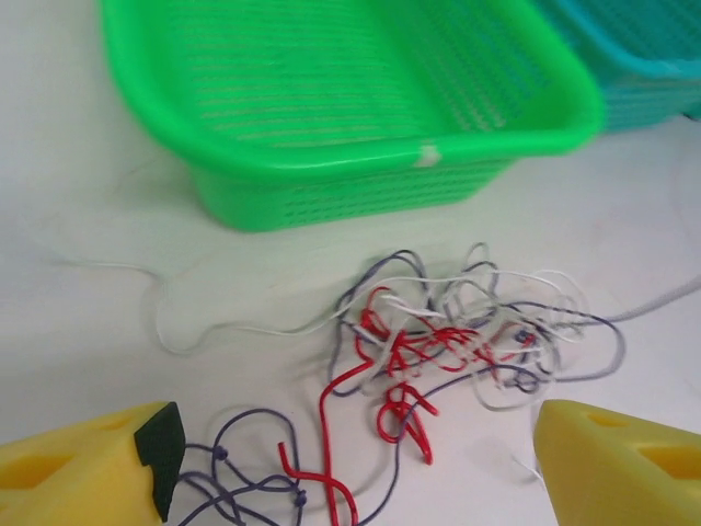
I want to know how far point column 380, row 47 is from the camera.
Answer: I'd estimate 38.0 centimetres.
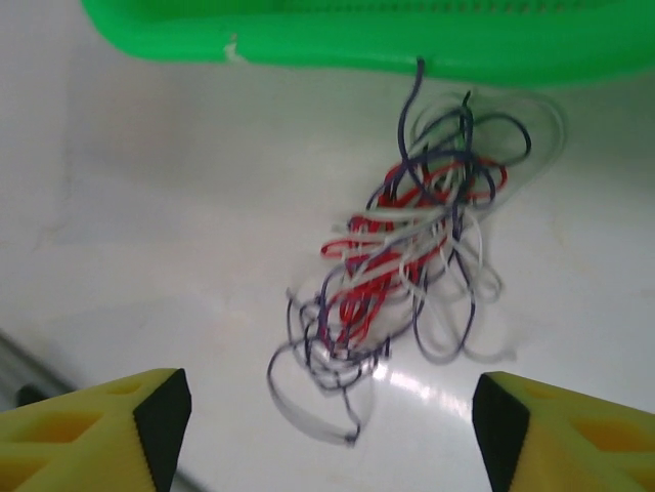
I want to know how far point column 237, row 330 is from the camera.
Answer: I'd estimate 27.2 centimetres.
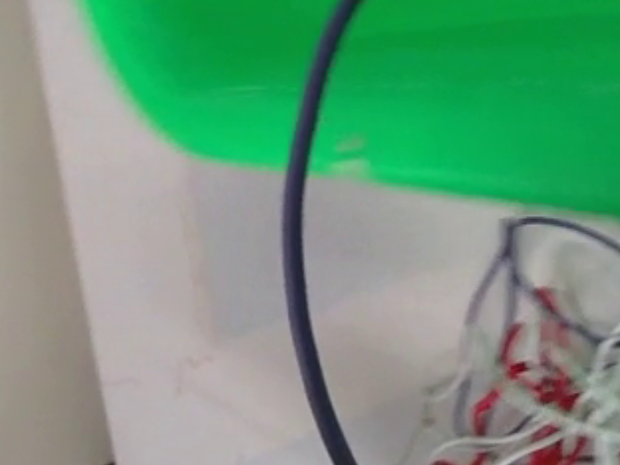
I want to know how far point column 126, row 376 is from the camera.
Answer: I'd estimate 54.5 centimetres.
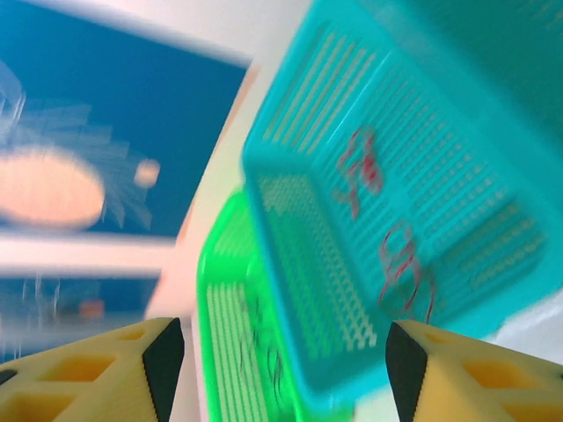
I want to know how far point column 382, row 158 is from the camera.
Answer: I'd estimate 39.5 centimetres.
